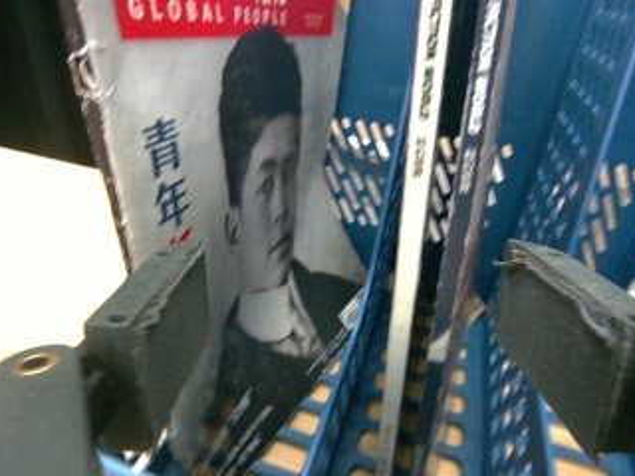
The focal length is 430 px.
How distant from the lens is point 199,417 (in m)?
0.187

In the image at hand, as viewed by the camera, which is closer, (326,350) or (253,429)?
(253,429)

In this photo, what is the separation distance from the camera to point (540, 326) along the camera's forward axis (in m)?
0.084

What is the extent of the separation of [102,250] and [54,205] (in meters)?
0.112

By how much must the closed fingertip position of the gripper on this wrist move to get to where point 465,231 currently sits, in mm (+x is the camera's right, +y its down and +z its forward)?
(34, -9, 12)

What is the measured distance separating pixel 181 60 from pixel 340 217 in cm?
21.9

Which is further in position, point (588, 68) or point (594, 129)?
point (588, 68)

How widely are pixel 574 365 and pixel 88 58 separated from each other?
0.129 m

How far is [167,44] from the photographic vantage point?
0.138 m

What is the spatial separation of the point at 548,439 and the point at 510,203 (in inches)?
7.31

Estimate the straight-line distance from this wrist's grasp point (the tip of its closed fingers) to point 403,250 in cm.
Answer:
3.2

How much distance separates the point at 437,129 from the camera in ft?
0.382

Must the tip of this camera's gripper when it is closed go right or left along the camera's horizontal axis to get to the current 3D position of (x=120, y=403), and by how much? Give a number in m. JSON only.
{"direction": "left", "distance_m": 0.040}

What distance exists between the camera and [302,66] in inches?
10.02

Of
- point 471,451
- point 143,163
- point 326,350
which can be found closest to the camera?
point 143,163

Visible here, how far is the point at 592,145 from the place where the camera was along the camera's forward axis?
0.189m

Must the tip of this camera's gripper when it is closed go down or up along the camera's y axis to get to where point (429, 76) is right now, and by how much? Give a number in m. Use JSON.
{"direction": "up", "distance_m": 0.048}

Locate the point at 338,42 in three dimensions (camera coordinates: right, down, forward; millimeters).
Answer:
(14, -128, 281)

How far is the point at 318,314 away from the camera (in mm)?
296

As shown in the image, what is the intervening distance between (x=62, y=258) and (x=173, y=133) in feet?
0.981

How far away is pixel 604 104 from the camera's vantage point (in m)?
0.187

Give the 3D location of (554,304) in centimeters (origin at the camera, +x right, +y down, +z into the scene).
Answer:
(4.4, 1.2, 7.9)

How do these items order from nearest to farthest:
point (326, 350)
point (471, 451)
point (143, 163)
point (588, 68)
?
point (143, 163) < point (588, 68) < point (471, 451) < point (326, 350)

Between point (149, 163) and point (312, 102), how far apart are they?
164 millimetres

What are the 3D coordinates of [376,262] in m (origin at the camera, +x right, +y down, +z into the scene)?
(0.029, 0.012, 0.215)

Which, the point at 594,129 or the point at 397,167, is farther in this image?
the point at 397,167

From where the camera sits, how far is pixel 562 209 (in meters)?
0.214
